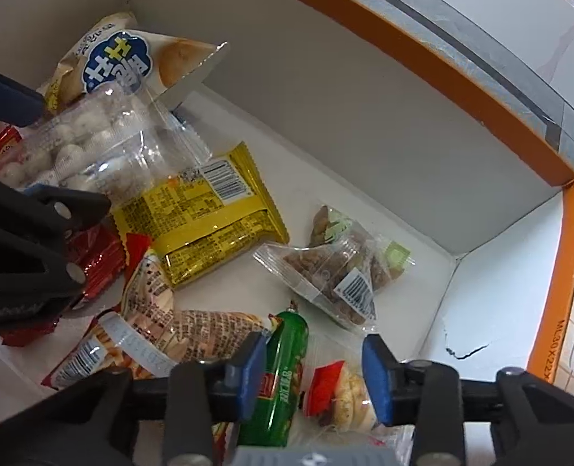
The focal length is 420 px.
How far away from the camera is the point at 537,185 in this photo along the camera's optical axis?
186 mm

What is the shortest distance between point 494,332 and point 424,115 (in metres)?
0.109

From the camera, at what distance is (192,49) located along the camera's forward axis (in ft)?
0.665

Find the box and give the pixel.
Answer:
[434, 49]

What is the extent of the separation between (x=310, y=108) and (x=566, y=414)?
20.4 centimetres

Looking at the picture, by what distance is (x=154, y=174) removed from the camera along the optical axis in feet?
0.585

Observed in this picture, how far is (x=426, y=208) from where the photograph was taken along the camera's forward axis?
0.806ft

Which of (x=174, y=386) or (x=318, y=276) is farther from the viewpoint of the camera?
(x=318, y=276)

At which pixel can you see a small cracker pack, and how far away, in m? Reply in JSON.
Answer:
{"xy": [344, 399], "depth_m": 0.182}

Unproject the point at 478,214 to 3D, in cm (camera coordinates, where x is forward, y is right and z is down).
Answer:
(22.3, 10.8, -1.1)

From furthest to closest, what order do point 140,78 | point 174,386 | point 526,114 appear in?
point 526,114 → point 140,78 → point 174,386

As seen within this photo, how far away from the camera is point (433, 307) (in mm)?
246

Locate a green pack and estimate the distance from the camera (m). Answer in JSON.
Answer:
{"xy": [284, 382], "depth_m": 0.187}

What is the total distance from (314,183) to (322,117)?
44 millimetres

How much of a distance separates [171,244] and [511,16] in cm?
143.1

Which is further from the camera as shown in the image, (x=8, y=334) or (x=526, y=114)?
(x=526, y=114)

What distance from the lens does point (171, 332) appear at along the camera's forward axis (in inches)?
5.94

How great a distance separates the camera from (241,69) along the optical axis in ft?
0.777

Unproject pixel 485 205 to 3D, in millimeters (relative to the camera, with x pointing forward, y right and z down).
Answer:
(216, 109, -16)

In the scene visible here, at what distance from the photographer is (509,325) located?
0.162 m
